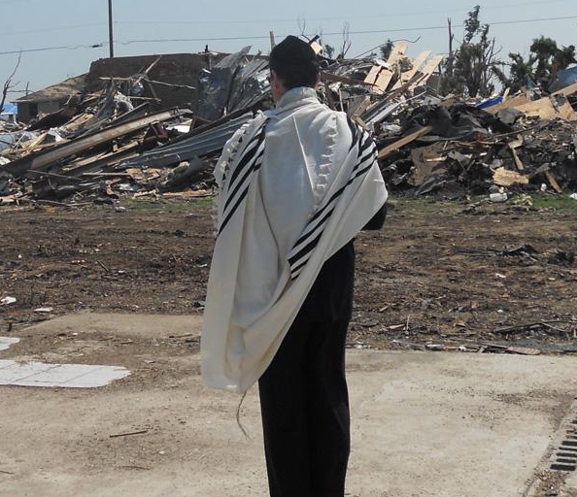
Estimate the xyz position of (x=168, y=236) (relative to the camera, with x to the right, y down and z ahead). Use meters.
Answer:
(-1.91, -0.19, 15.35)

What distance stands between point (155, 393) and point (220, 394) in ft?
1.42

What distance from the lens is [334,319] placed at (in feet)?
11.9

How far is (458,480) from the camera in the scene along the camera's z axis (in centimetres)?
438

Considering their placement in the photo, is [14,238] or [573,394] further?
[14,238]

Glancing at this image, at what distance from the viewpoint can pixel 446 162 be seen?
20452 millimetres

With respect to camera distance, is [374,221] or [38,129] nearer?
[374,221]

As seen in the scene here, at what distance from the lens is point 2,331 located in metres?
8.43

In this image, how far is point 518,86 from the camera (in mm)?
37597

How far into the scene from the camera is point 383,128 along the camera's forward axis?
24215mm

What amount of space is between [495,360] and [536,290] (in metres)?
3.30

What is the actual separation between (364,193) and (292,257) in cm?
38

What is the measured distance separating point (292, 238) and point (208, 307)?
43 cm

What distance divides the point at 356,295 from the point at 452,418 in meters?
4.46

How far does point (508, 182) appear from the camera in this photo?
19339mm

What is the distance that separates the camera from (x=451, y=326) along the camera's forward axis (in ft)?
26.6

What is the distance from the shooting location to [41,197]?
23567 mm

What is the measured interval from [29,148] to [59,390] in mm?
23357

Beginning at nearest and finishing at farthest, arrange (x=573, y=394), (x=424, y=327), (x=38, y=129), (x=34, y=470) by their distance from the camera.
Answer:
1. (x=34, y=470)
2. (x=573, y=394)
3. (x=424, y=327)
4. (x=38, y=129)

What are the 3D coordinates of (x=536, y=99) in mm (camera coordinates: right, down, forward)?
(6668, -4006, 26017)

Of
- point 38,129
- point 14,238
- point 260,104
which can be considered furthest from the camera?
point 38,129

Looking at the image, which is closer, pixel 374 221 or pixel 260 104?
pixel 374 221

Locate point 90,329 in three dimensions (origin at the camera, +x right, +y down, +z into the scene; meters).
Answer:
(-1.69, 0.69, 8.24)
